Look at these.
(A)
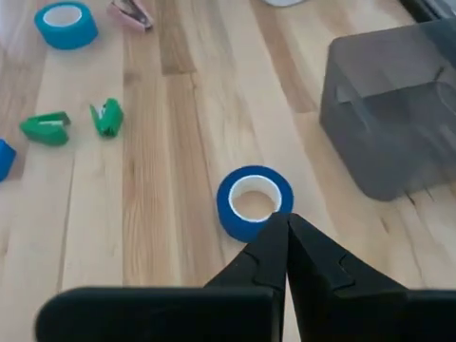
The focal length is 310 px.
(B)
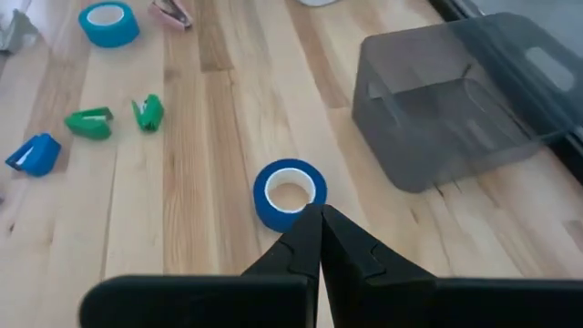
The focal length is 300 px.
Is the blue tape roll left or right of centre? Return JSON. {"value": "left"}
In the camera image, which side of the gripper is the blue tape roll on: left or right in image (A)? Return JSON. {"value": "left"}
